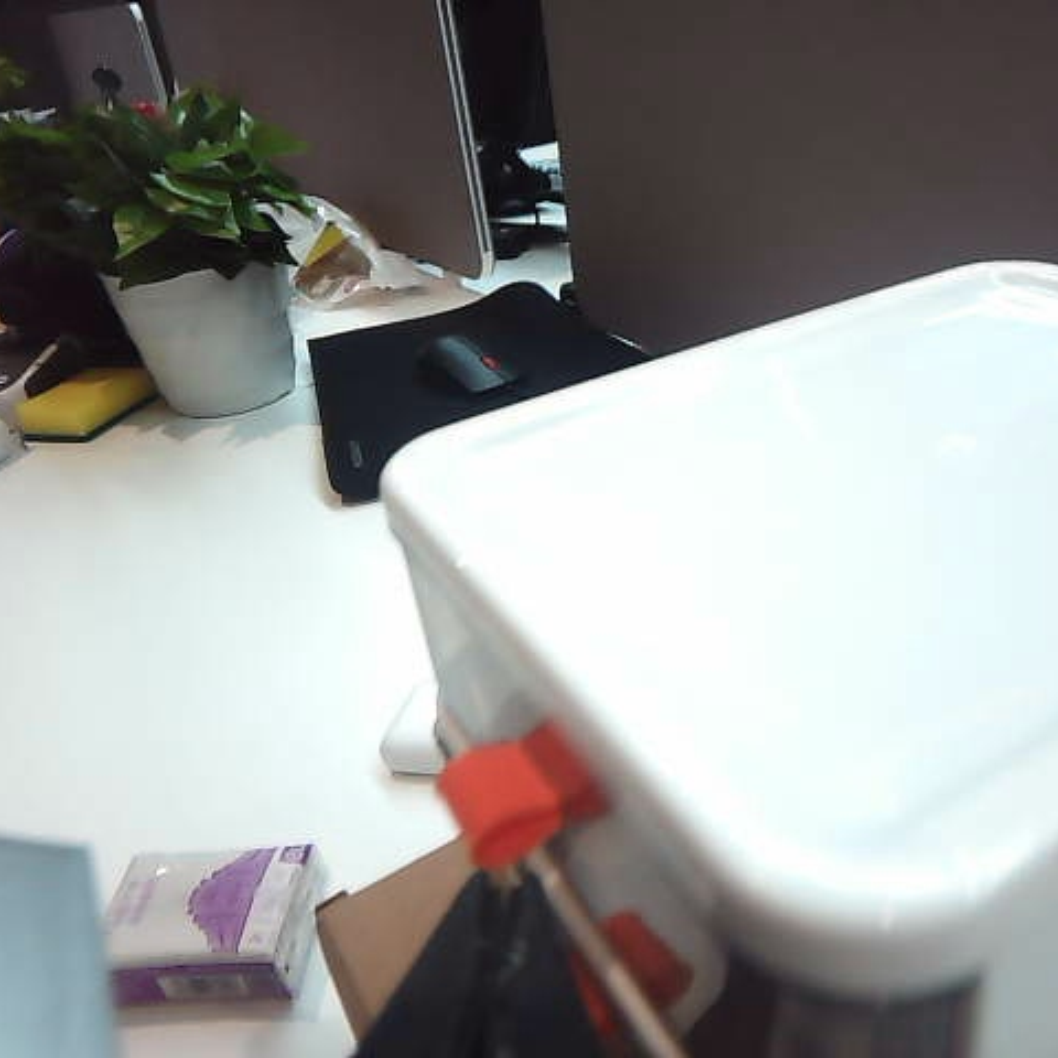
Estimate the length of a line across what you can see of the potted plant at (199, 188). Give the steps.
Physical span ≈ 19.0 cm
Endpoints: (109, 289), (261, 121)
Span in pixels = √((261 − 109)² + (289 − 121)²) = 227 px
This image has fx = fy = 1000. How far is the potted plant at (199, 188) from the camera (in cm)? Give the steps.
Depth = focal length × physical span / span in pixels = 1000 × 19.0 / 227 = 83.7 cm
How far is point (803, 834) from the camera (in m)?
0.100
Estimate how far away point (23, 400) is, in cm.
91.7
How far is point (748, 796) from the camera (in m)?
0.105
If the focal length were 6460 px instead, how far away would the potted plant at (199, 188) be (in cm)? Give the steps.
Depth = focal length × physical span / span in pixels = 6460 × 19.0 / 227 = 540.7 cm
